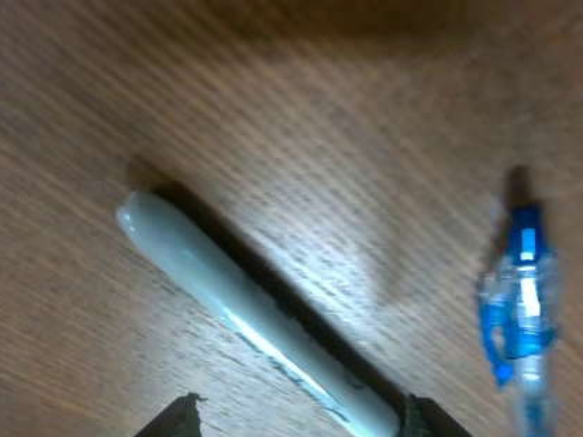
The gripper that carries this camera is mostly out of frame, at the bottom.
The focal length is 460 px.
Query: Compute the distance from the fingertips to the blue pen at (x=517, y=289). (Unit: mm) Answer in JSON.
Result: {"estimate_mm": 52}
